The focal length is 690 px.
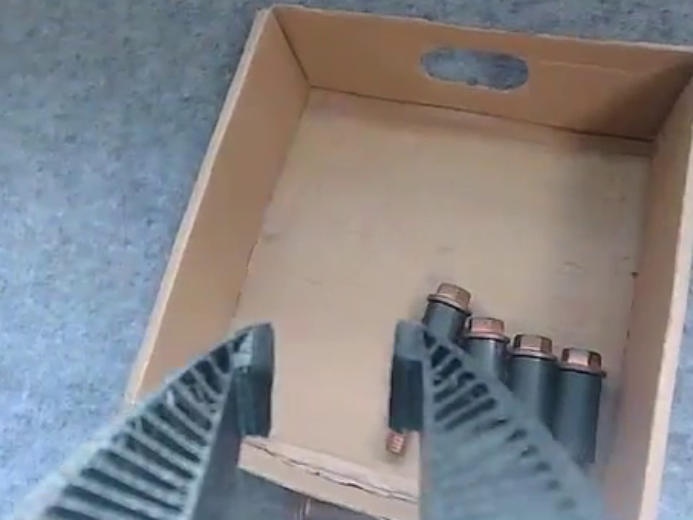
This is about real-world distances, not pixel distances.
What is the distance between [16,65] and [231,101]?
0.715 feet

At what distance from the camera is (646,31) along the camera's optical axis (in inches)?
13.06

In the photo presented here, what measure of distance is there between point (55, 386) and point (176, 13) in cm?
22.7

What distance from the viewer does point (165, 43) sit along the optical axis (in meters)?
0.414

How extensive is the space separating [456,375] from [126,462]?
2.00 inches

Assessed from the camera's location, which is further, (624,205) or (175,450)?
(624,205)

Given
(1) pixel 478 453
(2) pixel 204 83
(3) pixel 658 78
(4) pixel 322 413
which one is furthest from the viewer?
(2) pixel 204 83

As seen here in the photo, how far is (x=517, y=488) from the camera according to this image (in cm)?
8.9

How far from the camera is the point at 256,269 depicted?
34.7 centimetres

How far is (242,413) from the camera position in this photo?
0.384ft

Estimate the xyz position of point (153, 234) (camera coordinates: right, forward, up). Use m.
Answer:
(-0.104, 0.375, 0.014)

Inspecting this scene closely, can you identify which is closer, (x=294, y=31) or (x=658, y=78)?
(x=658, y=78)

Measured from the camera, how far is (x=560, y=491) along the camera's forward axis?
0.088 metres

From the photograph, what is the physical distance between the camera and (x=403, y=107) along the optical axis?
13.96 inches

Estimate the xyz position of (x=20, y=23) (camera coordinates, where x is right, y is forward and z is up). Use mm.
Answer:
(-212, 449, 154)

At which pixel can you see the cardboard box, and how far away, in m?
(234, 222), 0.324 m

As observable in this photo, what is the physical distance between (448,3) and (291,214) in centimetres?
14.5

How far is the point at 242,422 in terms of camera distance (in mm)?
118
